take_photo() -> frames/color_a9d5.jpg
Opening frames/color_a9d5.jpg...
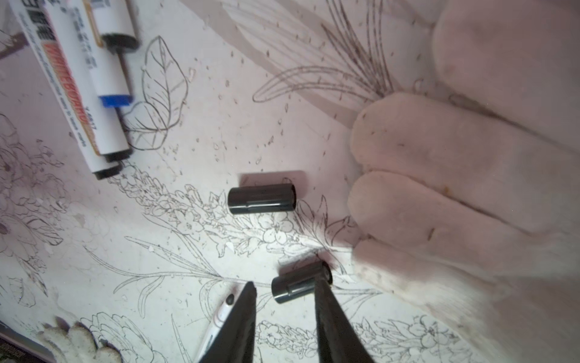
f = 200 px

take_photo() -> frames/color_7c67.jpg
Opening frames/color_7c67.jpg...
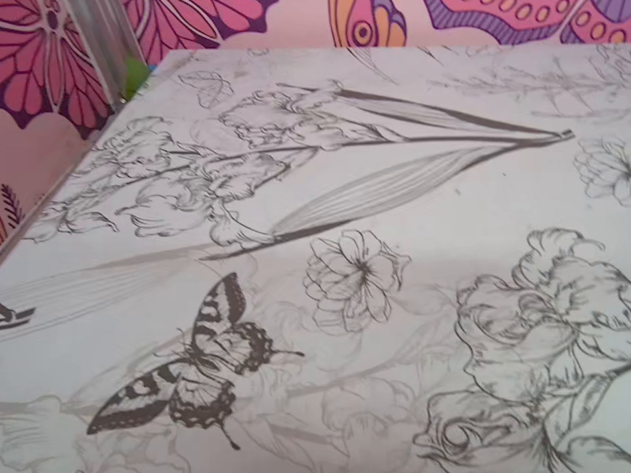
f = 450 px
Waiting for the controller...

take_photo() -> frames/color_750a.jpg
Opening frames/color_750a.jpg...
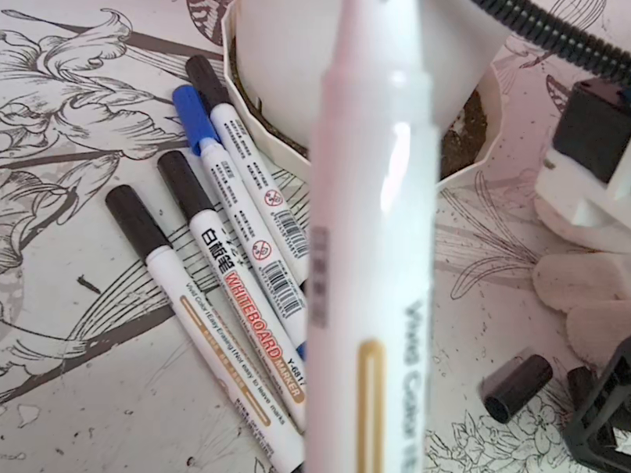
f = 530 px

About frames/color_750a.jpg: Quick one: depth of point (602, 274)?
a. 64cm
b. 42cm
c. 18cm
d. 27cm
d.
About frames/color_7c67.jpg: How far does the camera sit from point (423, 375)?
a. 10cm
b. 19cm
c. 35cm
b.
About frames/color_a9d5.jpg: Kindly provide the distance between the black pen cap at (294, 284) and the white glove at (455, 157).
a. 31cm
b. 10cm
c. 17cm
b.
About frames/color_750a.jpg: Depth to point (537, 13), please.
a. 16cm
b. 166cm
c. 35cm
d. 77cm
a.
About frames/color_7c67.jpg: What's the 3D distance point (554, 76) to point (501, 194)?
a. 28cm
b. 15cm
b.
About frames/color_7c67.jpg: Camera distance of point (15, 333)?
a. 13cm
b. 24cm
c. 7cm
b.
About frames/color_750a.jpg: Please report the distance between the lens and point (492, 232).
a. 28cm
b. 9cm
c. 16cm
a.
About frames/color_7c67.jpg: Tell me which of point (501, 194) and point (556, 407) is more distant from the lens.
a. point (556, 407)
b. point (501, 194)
b.
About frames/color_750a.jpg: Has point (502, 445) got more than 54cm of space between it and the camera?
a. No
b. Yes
a.
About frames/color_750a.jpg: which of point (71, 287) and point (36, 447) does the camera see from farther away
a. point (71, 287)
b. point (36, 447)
a.
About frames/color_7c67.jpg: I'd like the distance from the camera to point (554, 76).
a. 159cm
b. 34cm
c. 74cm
b.
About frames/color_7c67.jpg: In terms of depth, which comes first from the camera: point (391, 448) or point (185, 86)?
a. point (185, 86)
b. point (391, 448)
b.
